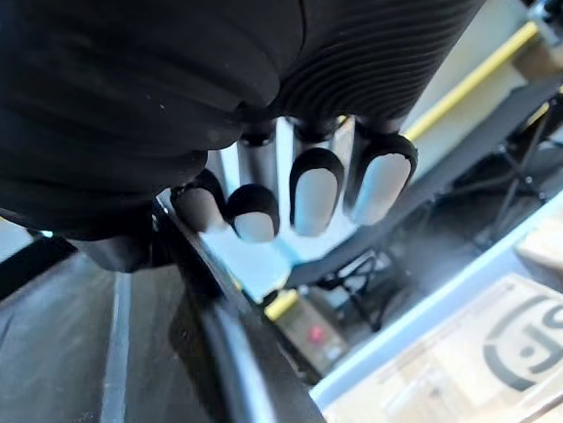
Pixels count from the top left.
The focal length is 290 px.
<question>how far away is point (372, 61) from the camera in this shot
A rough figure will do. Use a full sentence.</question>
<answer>Along the camera's viewing axis, point (372, 61) is 0.07m out.</answer>
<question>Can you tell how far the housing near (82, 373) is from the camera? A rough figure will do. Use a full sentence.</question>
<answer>The depth at the housing near (82, 373) is 0.10m.</answer>
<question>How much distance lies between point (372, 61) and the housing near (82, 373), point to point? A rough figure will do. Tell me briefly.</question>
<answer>Straight-line distance, point (372, 61) to the housing near (82, 373): 0.13m.</answer>
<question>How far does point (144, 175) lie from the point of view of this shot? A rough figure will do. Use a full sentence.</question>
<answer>The estimated depth of point (144, 175) from the camera is 0.06m.</answer>
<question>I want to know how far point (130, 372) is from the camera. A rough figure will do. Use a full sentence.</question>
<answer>Point (130, 372) sits 0.08m from the camera.</answer>
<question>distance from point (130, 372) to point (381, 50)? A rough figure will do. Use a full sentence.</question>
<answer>Measured in 3D, the distance from point (130, 372) to point (381, 50) is 0.10m.</answer>
